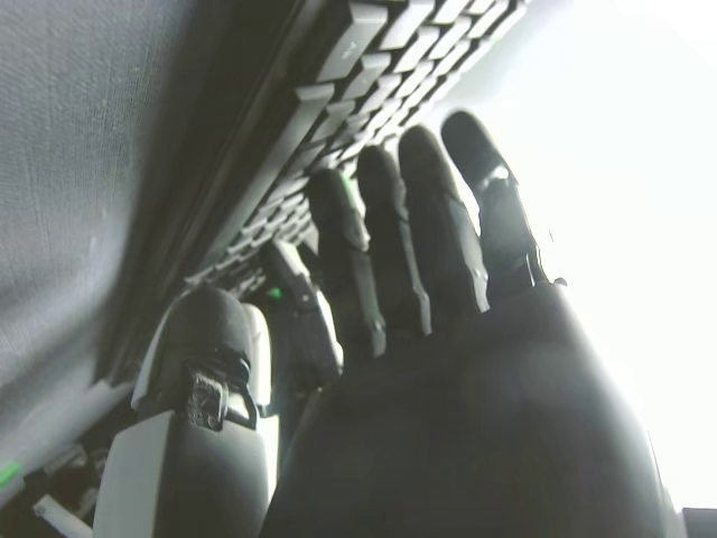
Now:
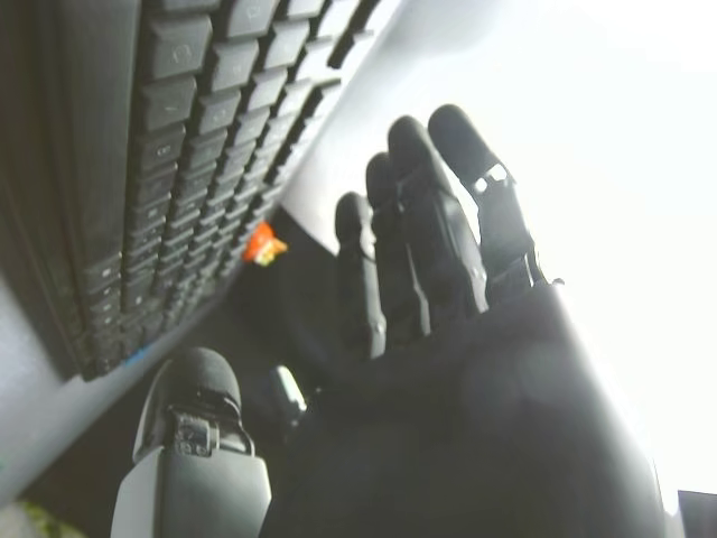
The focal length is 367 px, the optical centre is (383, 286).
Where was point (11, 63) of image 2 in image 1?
[246, 133]
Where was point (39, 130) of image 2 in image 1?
[230, 174]
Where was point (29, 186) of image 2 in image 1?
[198, 212]
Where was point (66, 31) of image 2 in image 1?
[292, 118]
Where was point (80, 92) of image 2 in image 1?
[274, 152]
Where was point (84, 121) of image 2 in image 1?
[264, 170]
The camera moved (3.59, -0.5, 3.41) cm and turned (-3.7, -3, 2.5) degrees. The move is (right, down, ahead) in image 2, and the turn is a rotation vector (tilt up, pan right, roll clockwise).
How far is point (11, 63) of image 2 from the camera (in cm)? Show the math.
In image 1: (246, 133)
Lens distortion: too large to triangulate
Estimated depth ~ 6.7 cm
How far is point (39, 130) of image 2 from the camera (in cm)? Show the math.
In image 1: (230, 174)
Lens distortion: too large to triangulate
Estimated depth ~ 8.4 cm
